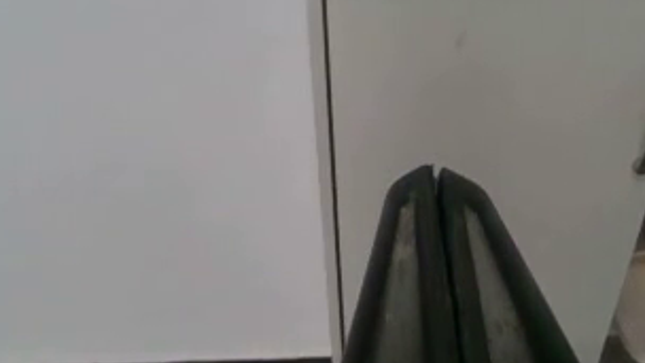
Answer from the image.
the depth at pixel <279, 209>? Approx. 80.1 cm.
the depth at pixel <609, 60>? Approx. 41.5 cm.
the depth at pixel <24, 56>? Approx. 70.3 cm.
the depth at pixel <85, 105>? Approx. 73.2 cm.
